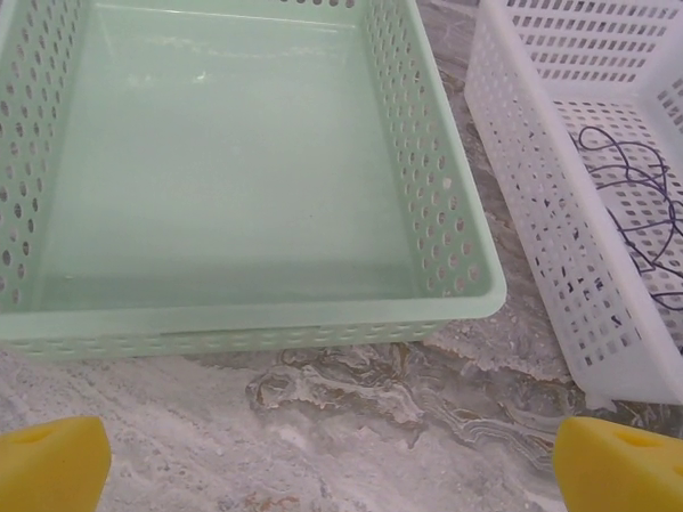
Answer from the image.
Can you tell me which way the gripper should slide sideways to line up with the white basket at (560,67)? Answer: Right.
Is the gripper positioned right of where the teal basket at (189,176) is? Answer: Yes.
In the image, to move the white basket at (560,67) to the teal basket at (189,176), is the direction down or up? Answer: Down.
Is advancing the gripper 20 cm enough to take its fingertips past the white basket at (560,67)? Answer: No.
